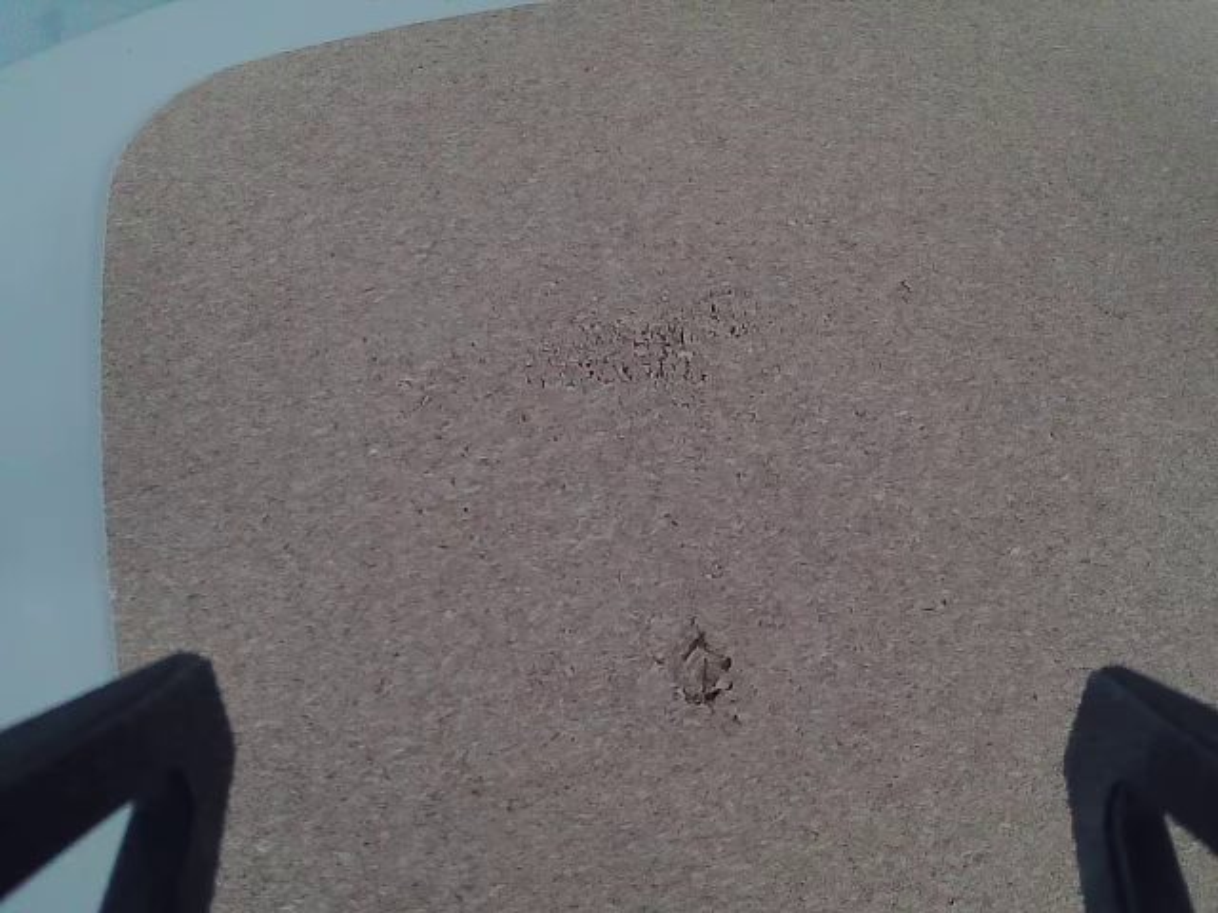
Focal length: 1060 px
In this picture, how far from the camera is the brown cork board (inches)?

Around 8.6 inches.

